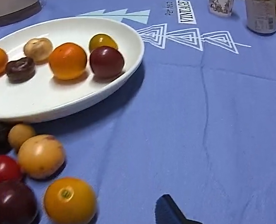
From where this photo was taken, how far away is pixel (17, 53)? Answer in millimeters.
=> Somewhere near 348 millimeters.
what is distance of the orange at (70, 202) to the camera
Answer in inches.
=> Roughly 5.4 inches from the viewpoint.
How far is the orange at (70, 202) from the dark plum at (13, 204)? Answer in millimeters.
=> 42 millimeters or so.
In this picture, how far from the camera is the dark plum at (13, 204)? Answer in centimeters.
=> Maybe 13.7 centimeters.
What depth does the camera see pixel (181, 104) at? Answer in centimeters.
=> That's 25.8 centimeters.
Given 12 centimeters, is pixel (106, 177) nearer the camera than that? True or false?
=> False
